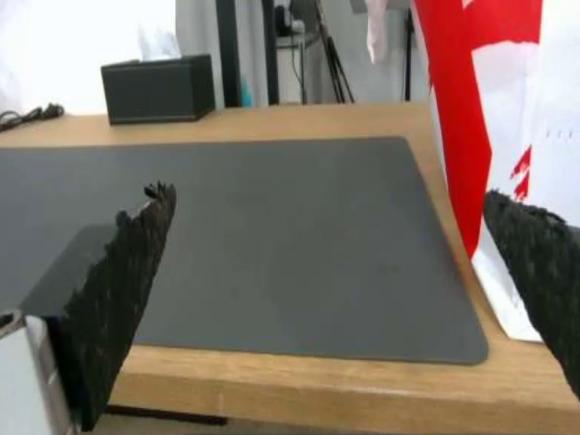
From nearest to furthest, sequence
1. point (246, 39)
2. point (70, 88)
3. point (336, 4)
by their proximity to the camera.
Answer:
point (70, 88) → point (246, 39) → point (336, 4)

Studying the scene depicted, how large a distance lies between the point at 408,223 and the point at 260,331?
0.18 m

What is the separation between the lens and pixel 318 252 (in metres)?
0.34

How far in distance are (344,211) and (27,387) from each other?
34.4 cm

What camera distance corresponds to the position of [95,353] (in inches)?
3.29

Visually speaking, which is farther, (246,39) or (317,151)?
(246,39)

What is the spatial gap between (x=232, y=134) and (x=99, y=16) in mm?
470

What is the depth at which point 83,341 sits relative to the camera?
80mm

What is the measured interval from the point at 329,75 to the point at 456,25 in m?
2.83

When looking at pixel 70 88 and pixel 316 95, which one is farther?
pixel 316 95

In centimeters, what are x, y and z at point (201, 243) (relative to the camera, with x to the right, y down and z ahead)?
(-8.6, 1.9, 36.2)

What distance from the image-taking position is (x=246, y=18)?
4.122ft

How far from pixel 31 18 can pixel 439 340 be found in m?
1.07

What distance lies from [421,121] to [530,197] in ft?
1.56

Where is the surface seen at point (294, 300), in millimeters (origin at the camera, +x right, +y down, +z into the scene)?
(3, 47, 284)

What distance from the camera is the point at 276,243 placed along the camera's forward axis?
1.150 feet

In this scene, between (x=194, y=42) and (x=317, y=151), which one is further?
(x=194, y=42)

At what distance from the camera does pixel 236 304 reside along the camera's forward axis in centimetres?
28.5

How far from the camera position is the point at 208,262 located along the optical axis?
33.5cm

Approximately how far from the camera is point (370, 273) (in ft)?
0.98

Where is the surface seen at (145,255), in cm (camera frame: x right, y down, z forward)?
(-4.2, 0.8, 10.7)

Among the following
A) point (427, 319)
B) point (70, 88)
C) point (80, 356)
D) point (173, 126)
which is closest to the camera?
point (80, 356)

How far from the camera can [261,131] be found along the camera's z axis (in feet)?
2.17
